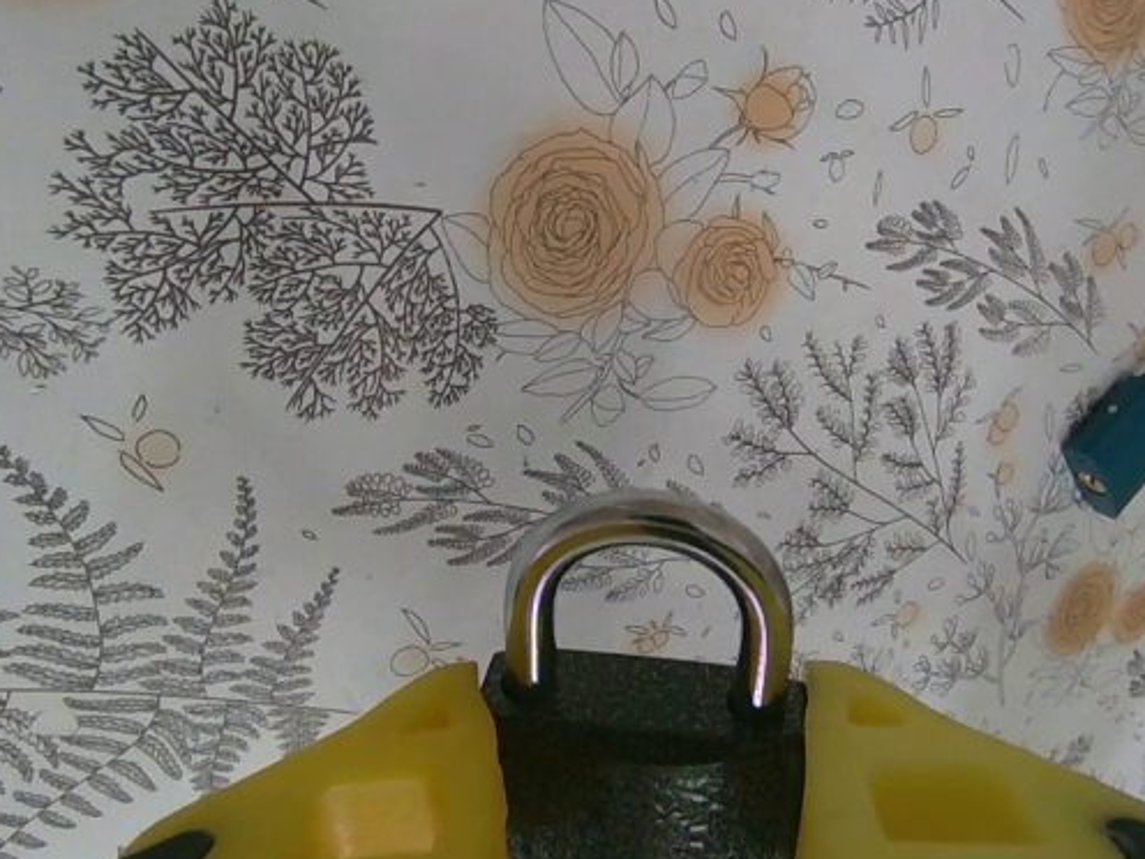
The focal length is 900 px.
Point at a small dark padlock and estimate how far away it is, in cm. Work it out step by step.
Pixel: (652, 774)
Endpoints: (492, 712), (804, 712)
Apparent size = 804 - 492 = 312 px
Real size ~ 2.9 cm
Depth = focal length * real size / apparent size = 900 * 2.9 / 312 = 8.4 cm
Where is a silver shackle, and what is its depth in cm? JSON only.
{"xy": [659, 520], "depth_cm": 8.2}
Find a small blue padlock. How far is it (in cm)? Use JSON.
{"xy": [1125, 435], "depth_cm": 29.3}
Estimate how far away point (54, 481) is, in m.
0.157
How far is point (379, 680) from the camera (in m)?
0.201
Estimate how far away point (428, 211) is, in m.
0.174
